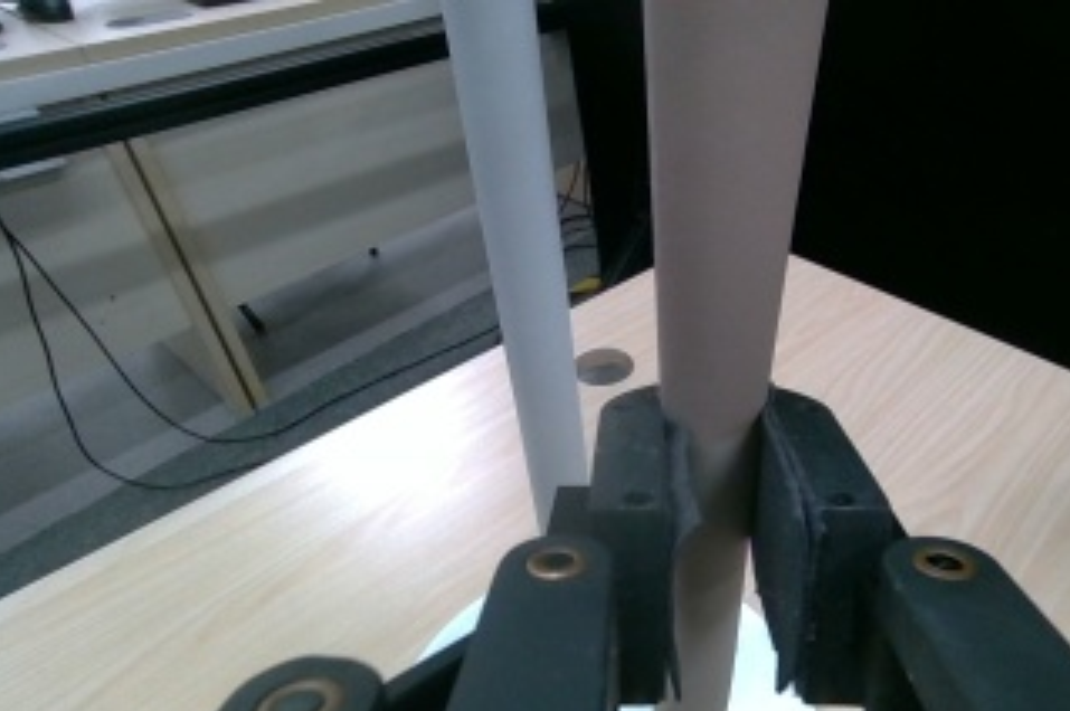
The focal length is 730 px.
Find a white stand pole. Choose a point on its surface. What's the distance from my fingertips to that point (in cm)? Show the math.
Where the fingertips would meet: at (703, 451), depth ≈ 11.4 cm
White stand pole: at (548, 410), depth ≈ 21.2 cm
Forward = object depth − fingertip depth = 21.2 − 11.4 = 9.8 cm
Right of the fingertips ≈ -3.7 cm
Down from the fingertips ≈ -0.5 cm
Total distance = √(forward² + right² + down²) = √(9.8² + (-3.7)² + (-0.5)²) = 10.5 cm
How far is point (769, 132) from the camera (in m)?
0.073
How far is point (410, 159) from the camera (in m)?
1.680
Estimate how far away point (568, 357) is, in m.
0.204
